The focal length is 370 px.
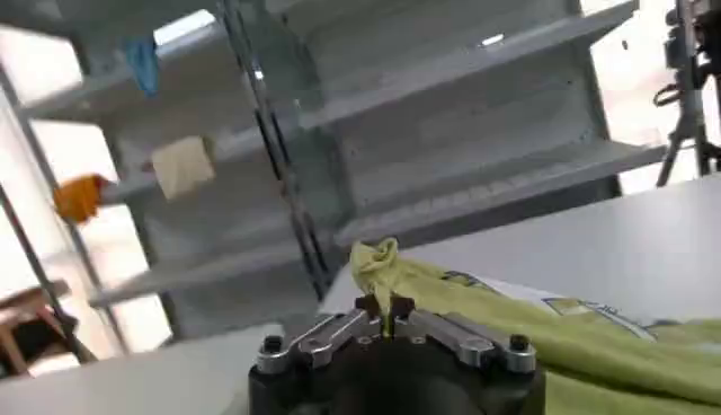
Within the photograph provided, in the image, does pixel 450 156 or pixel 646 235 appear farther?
pixel 450 156

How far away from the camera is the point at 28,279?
6.308 ft

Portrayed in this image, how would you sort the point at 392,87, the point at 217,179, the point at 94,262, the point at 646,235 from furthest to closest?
the point at 94,262, the point at 217,179, the point at 392,87, the point at 646,235

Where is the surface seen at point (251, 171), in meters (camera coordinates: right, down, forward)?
(-0.444, -0.162, 1.503)

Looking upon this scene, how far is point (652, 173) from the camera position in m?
1.294

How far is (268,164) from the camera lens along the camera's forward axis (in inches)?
58.43

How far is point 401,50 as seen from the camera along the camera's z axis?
1336 mm

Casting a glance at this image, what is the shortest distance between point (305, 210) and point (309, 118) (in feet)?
0.886

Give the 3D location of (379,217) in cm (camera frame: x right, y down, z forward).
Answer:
(5.6, 1.6, 120.0)

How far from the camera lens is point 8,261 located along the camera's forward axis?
1.887 m

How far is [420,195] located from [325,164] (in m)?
0.343

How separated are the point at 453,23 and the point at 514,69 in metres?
0.266

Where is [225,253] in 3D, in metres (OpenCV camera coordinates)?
(-0.511, 0.155, 1.396)

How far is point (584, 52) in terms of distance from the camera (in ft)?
4.008

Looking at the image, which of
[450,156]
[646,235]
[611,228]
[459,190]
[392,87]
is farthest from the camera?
[450,156]

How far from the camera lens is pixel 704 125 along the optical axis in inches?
31.93

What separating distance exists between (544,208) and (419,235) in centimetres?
45.0

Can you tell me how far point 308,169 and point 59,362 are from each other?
184.9 cm

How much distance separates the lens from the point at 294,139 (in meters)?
1.058

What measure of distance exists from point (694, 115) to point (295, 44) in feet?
3.740

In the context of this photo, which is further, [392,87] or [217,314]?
[217,314]

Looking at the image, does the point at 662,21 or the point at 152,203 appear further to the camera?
the point at 152,203

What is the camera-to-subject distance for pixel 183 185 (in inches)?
45.46
